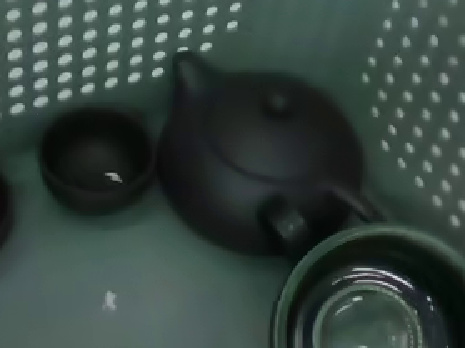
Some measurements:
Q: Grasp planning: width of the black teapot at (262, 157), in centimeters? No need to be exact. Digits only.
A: 8
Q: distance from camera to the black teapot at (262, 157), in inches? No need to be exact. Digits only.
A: 15
